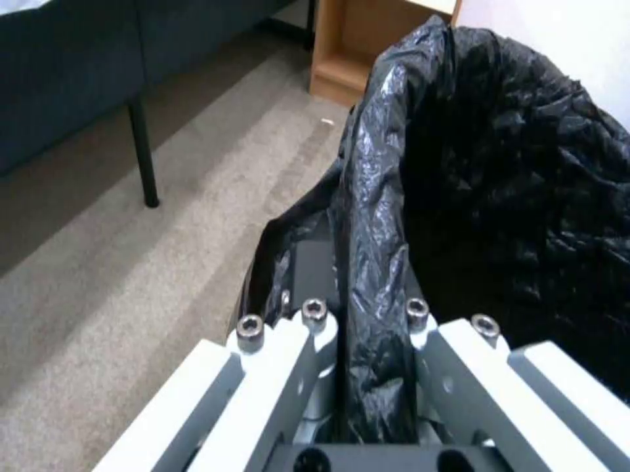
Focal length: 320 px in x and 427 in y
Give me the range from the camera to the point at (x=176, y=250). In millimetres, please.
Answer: about 592 millimetres
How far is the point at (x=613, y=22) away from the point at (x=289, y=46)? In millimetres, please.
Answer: about 1121 millimetres
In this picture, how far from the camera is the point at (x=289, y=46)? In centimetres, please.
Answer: about 132.3 centimetres
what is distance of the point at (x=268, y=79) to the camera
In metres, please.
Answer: about 1.100 metres
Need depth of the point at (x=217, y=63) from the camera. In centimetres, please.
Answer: about 111.4 centimetres
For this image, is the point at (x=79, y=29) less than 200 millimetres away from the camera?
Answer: no
